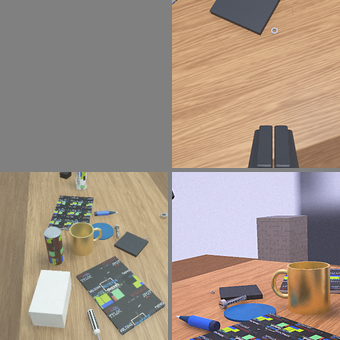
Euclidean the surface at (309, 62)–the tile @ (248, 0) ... 13.9 cm
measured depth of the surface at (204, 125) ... 37.2 cm
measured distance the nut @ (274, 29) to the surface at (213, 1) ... 11.6 cm
